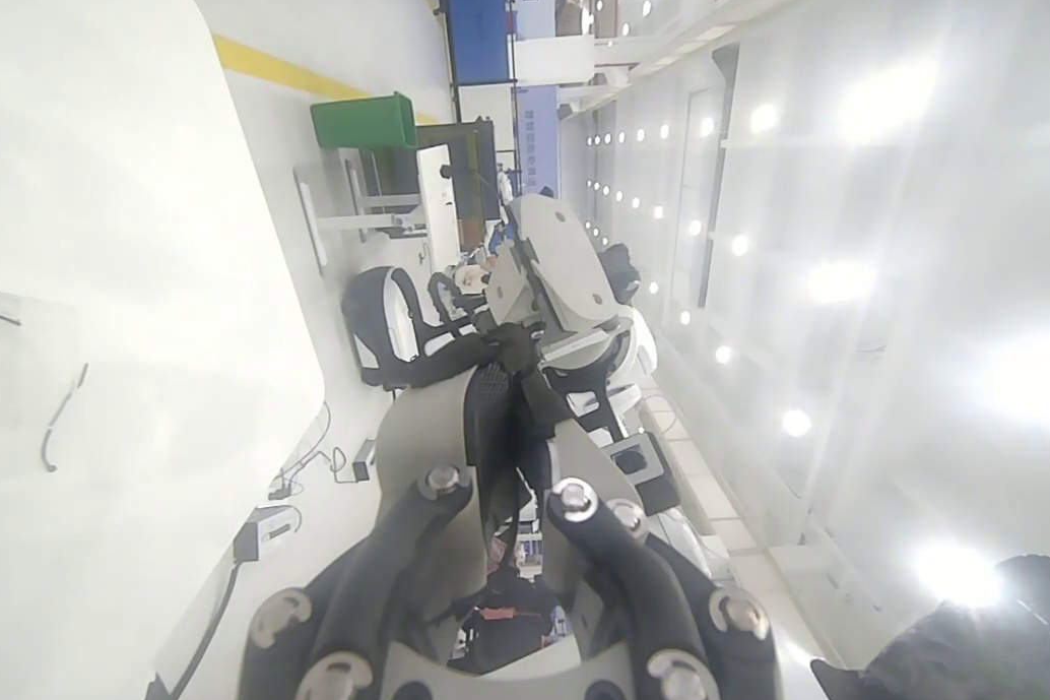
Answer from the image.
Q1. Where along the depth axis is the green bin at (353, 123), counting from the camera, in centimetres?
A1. 228.4

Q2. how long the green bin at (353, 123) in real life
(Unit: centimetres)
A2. 50.5

